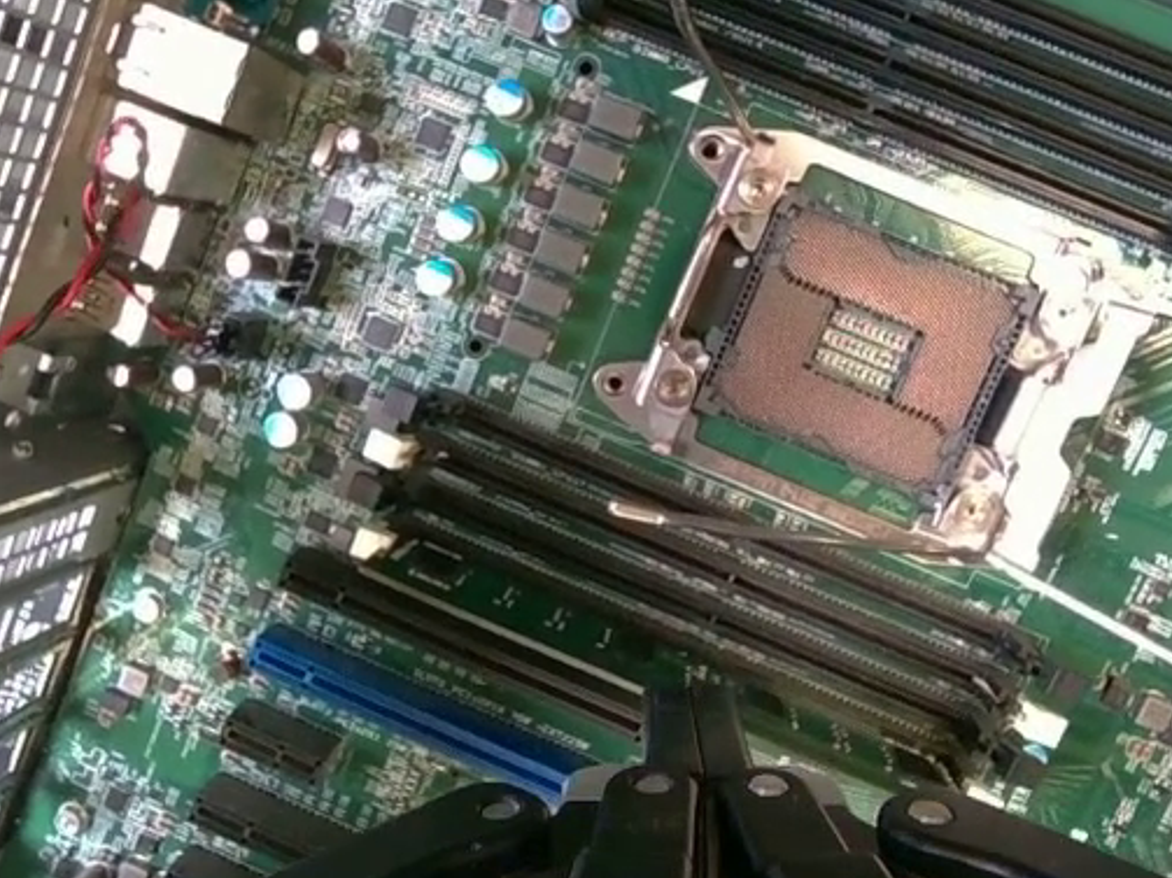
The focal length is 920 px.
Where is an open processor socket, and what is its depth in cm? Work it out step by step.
Pixel: (870, 338)
Opposite edges: (689, 270), (1073, 426)
Size in pixels = sqrt((1073 - 689)**2 + (426 - 270)**2) = 414 px
Actual size ~ 8.7 cm
Distance = focal length * actual size / size in pixels = 920 * 8.7 / 414 = 19.3 cm
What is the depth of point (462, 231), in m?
0.199
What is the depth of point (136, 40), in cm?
17.9
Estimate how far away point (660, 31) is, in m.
0.196
